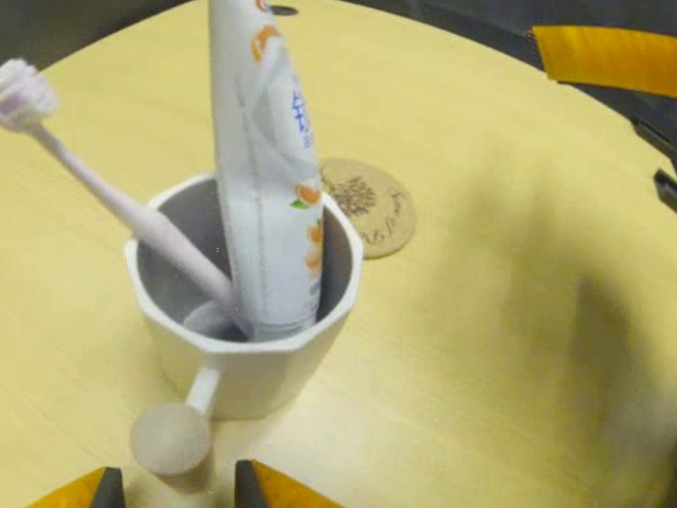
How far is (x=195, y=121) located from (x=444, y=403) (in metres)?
0.309

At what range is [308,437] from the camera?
209 millimetres

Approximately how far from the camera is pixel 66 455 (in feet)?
0.536

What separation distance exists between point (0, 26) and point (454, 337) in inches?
22.58

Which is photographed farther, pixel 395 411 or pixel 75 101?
pixel 75 101

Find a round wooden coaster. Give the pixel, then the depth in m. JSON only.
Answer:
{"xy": [369, 206], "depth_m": 0.317}

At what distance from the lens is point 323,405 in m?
0.222

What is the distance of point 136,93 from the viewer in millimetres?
361

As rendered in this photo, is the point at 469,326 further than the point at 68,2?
No

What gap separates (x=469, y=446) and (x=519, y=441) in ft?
0.136

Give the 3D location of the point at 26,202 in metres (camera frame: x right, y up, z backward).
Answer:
(-0.220, 0.049, -0.254)

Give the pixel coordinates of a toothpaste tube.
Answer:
[260,158]

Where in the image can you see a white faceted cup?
(244, 335)

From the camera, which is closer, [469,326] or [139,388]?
[139,388]

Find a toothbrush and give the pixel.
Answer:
(94, 179)

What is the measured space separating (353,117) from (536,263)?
213mm

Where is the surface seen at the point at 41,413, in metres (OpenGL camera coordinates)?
(-0.148, -0.096, -0.172)

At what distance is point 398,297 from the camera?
278mm

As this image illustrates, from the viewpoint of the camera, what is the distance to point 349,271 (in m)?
0.154

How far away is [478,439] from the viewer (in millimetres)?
232

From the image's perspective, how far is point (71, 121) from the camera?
319mm
